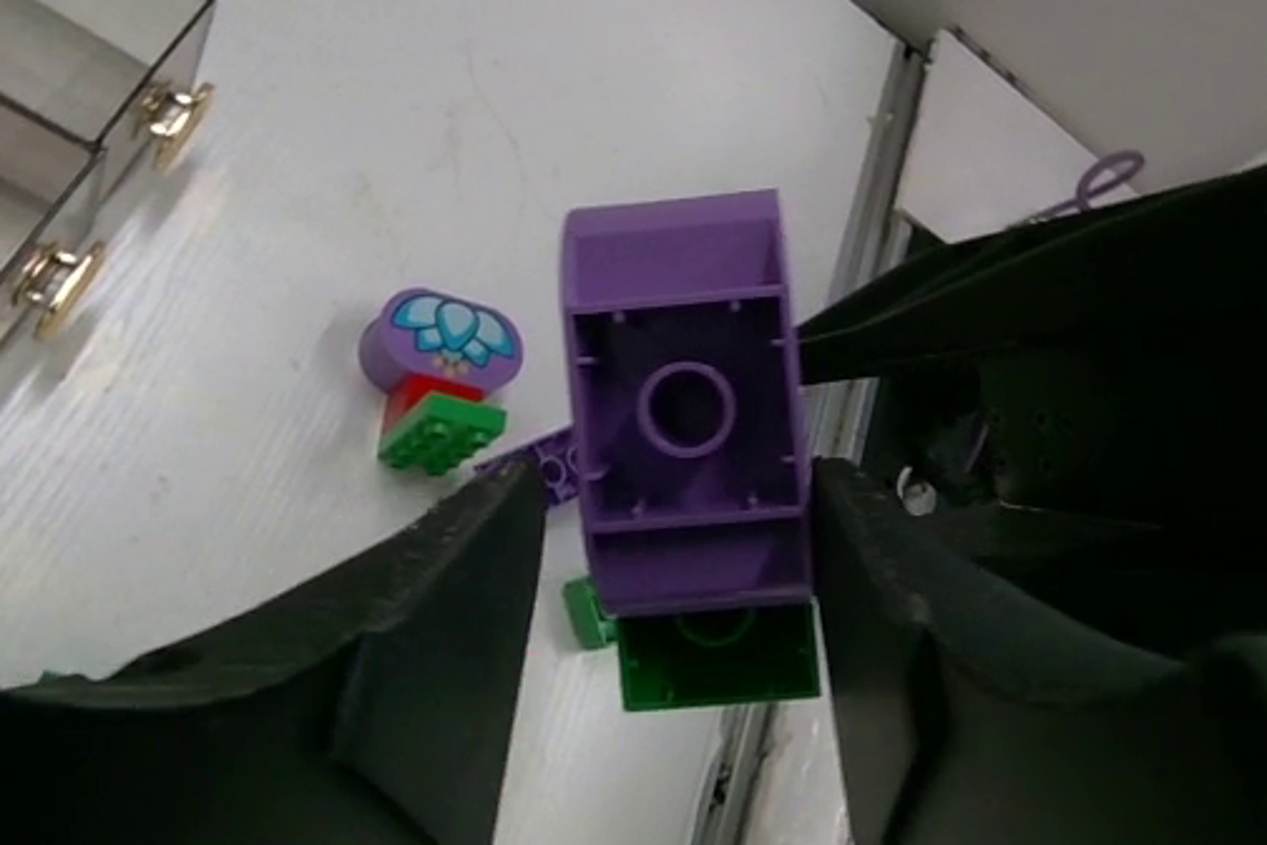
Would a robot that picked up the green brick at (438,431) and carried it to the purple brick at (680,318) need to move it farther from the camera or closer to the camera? closer
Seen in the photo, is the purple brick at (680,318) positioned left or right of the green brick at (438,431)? right
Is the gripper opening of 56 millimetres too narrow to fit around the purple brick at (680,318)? no
